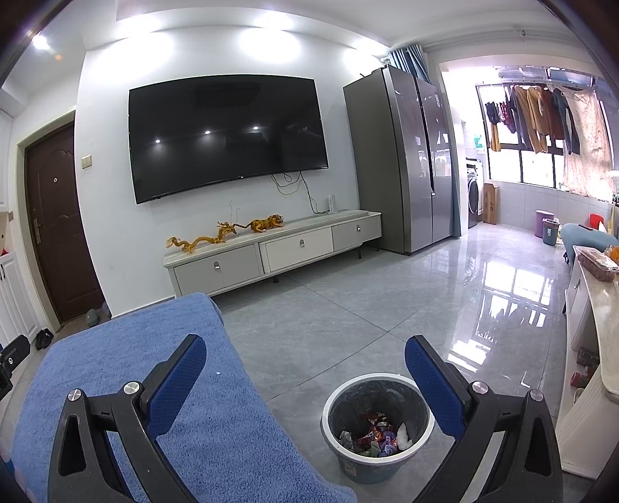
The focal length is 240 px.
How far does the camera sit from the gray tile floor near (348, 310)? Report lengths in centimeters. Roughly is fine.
133 cm
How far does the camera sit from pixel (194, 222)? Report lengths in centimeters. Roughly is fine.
153 cm
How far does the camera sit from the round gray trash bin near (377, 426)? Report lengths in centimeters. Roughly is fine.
50 cm
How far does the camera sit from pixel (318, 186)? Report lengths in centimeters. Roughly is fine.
200 cm
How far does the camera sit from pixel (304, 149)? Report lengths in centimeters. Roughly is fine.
177 cm
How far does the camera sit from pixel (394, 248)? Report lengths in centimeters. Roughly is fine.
207 cm
